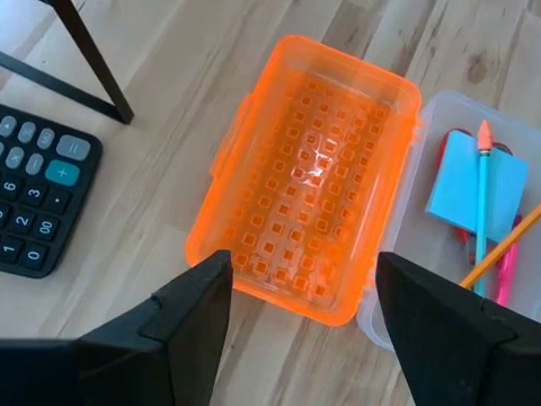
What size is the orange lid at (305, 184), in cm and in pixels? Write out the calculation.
True size: about 22.0 cm
Edge pixels: (261, 299), (354, 58)
Size in the image = sqrt((354 - 261)^2 + (299 - 58)^2) = 258 px
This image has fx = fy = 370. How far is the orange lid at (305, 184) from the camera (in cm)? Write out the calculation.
Distance from the camera = focal length * true size / size in the image = 370 * 22.0 / 258 = 31.6 cm
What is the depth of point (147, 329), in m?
0.061
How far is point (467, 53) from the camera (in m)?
0.372
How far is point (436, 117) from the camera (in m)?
0.331
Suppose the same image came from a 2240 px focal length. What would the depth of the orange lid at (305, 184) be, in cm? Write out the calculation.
Distance from the camera = focal length * true size / size in the image = 2240 * 22.0 / 258 = 191.0 cm
